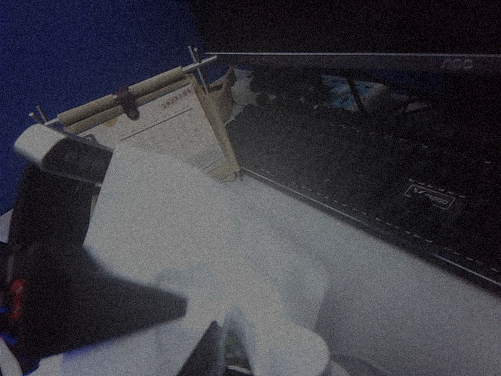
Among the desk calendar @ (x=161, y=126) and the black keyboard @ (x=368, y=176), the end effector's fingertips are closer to the black keyboard.
